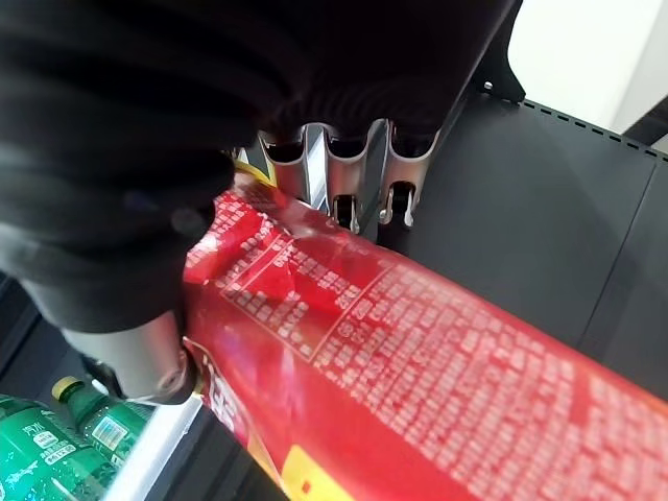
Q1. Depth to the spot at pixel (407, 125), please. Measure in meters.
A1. 0.09

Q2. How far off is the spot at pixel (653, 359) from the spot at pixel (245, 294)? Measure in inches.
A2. 19

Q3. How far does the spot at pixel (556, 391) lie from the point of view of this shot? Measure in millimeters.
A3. 71

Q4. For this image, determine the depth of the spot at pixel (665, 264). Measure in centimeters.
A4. 37

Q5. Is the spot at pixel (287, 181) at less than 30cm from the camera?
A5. yes

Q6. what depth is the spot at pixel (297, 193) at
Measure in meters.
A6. 0.13

